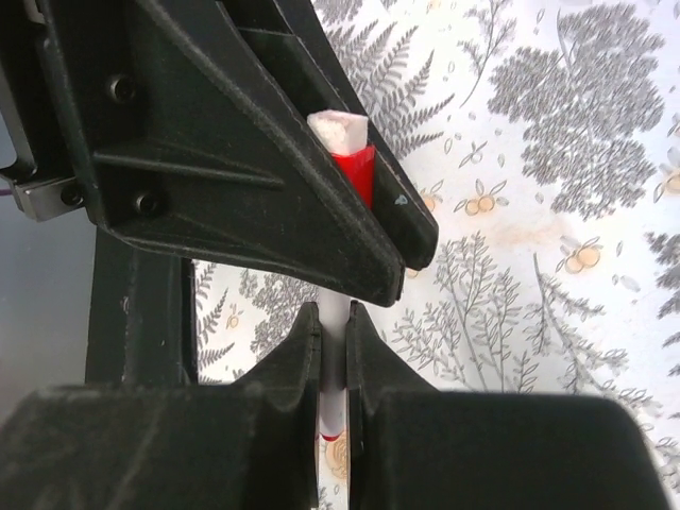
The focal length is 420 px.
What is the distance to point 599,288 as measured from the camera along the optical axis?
0.671 ft

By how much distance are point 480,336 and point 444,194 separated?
0.09 meters

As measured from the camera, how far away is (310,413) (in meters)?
0.06

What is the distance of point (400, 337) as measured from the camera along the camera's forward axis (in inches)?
9.70

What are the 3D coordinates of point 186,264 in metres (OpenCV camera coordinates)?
(-0.131, 0.004, 0.354)

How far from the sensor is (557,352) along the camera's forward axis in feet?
0.68

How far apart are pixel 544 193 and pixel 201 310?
10.02 inches

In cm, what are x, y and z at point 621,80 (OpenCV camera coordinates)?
(15.3, -9.8, 22.6)

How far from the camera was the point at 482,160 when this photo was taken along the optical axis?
0.25m

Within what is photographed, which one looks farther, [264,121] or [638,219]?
[638,219]

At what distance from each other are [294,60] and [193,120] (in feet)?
0.10

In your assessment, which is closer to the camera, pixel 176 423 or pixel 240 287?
pixel 176 423

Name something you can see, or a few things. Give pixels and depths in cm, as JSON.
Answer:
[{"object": "cap", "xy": [350, 162], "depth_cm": 9.5}]

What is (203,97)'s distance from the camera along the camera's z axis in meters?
0.09

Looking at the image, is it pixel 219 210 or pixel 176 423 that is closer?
pixel 176 423

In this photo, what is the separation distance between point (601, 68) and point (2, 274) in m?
0.64

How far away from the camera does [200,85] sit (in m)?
0.09

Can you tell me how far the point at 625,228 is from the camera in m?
0.21
